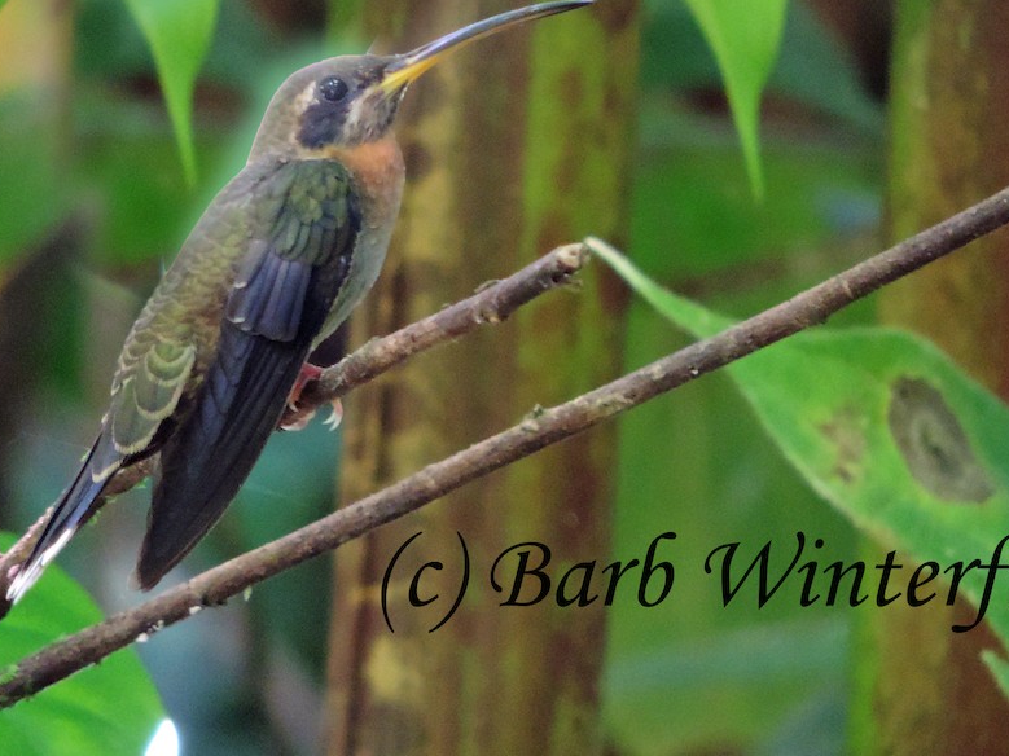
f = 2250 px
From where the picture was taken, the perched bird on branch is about 31.7 cm away.
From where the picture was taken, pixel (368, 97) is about 35.8 cm away.
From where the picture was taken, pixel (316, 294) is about 32.6 cm away.
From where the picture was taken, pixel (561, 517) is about 39.1 cm away.
